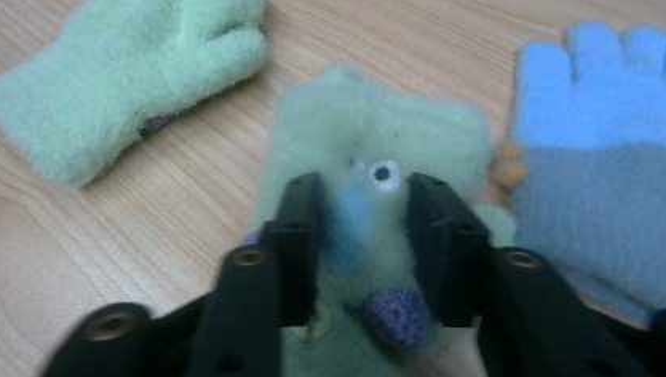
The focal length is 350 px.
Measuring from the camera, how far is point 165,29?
12.8 cm

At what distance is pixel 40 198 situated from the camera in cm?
12.2

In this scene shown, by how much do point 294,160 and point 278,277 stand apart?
0.124ft

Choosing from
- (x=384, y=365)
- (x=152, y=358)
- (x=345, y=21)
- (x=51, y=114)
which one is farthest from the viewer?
(x=345, y=21)

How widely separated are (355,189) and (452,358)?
0.170 feet

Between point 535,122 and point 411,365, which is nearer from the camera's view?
point 411,365

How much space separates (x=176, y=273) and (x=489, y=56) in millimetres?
153

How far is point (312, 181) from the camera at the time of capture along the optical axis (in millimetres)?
86

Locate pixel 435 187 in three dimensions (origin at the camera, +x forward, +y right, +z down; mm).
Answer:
(84, 25, 0)

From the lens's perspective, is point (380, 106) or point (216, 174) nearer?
point (380, 106)

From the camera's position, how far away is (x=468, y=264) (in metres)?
0.071

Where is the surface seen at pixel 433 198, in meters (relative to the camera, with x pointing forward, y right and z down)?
(0.079, 0.023, 0.002)

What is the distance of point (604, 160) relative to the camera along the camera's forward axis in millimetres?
115

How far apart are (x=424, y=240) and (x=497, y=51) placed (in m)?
0.116

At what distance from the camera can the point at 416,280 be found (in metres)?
0.085

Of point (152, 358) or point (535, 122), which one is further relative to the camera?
point (535, 122)

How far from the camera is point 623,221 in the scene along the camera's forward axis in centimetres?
10.4

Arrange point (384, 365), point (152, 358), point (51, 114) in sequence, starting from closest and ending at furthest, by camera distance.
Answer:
1. point (152, 358)
2. point (384, 365)
3. point (51, 114)

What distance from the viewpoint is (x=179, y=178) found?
4.95 inches

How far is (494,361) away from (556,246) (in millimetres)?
54

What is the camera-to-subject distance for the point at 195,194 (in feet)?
0.404

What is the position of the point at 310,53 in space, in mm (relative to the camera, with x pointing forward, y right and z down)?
(152, -10, -59)
